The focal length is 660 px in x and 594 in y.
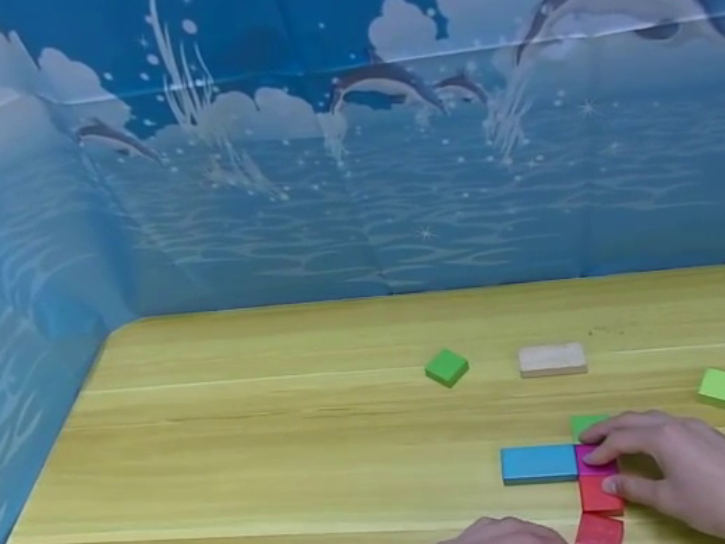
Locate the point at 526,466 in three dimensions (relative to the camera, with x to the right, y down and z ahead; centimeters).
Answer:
(13.1, 17.2, 51.3)

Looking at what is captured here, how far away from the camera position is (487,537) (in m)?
0.395

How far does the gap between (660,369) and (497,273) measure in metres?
0.191

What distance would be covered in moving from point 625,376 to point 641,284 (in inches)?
5.11

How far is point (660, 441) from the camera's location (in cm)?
42.8

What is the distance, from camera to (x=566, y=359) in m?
0.581

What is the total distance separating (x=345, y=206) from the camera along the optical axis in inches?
23.13

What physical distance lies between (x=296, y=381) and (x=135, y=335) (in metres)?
0.216

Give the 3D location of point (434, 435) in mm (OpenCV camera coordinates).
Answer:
(63, 156, 564)

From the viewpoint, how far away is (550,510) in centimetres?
48.2

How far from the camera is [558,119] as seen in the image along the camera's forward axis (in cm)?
48.7

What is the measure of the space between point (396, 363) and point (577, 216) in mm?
230

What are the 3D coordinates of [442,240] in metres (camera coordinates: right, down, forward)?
(0.076, -0.032, 0.617)

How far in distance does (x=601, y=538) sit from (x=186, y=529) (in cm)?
33.5

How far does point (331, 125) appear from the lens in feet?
1.682

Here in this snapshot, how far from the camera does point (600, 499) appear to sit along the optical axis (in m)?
0.479

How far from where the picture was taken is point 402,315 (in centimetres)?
69.0

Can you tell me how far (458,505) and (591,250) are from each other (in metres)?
0.296
